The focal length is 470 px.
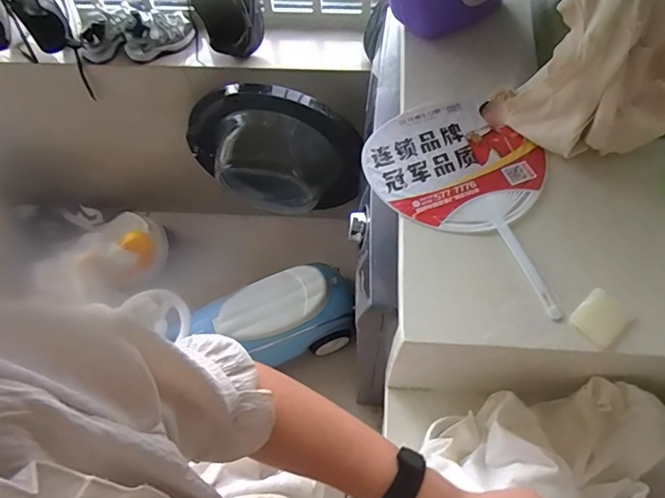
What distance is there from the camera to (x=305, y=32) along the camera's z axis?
1.044 metres

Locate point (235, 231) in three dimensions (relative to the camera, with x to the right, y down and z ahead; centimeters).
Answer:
(-34.4, -6.4, 168.1)

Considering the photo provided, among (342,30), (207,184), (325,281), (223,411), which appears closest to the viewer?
(223,411)

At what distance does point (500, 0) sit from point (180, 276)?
4.641ft

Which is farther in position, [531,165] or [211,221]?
[211,221]

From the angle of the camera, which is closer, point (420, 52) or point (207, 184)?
point (420, 52)

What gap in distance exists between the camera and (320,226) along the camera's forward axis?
1751mm

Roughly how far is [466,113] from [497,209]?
14.3 centimetres

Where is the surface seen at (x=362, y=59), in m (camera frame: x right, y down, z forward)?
(0.066, -0.422, 1.036)

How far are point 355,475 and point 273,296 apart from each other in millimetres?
800

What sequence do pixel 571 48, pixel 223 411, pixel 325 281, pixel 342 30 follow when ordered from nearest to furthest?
pixel 223 411, pixel 571 48, pixel 342 30, pixel 325 281

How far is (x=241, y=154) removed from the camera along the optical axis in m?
1.022

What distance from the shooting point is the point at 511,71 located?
29.89 inches

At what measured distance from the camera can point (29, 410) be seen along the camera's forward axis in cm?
18.8

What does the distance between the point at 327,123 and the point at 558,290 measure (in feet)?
2.210

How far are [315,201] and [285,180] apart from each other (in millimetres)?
97

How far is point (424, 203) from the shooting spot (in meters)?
0.536

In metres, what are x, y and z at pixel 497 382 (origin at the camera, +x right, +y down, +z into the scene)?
(0.212, 0.172, 0.601)

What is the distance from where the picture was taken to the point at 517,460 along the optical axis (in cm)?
47.6

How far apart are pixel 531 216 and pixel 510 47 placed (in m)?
0.360

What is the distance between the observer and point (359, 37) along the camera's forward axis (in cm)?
102.4

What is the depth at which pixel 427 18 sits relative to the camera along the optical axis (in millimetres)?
669
